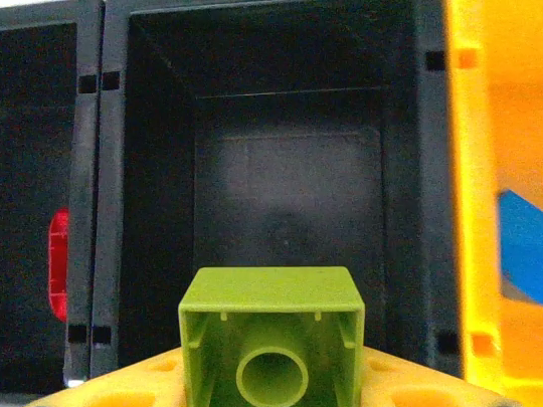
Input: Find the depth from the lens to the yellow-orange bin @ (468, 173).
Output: Approx. 12.3 centimeters.
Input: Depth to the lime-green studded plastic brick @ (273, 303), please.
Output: Approx. 6.9 centimeters.
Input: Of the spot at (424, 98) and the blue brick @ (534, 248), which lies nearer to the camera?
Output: The spot at (424, 98).
